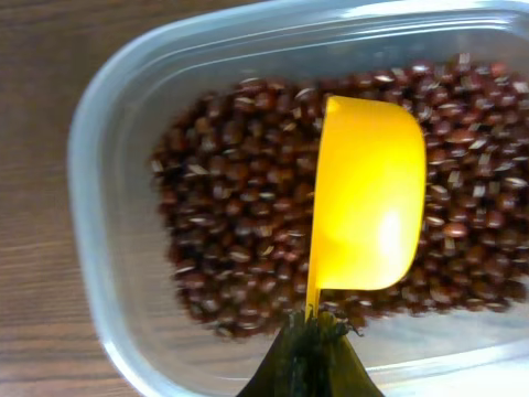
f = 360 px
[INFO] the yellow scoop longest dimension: 55 mm.
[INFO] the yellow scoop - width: 30 mm.
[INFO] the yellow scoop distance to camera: 94 mm.
